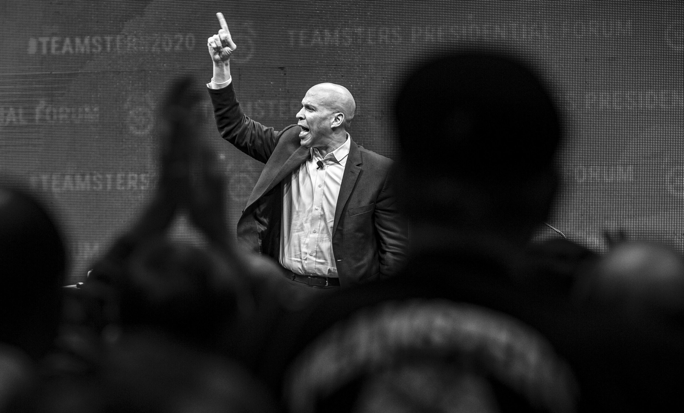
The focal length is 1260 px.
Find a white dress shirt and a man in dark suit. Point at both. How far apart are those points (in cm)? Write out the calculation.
White dress shirt: pixel (312, 213), depth ≈ 482.8 cm
Man in dark suit: pixel (312, 185), depth ≈ 484.5 cm
Difference across the image ≈ 10.5 cm
Depth difference = 484.5 - 482.8 = 1.7 cm
Total distance = √(difference across the image² + depth difference²) = √(10.5² + 1.7²) = 10.6 cm
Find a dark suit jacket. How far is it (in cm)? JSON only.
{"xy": [356, 200], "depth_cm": 477.9}
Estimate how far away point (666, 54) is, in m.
5.855
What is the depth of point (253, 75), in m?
6.125
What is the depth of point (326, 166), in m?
4.894
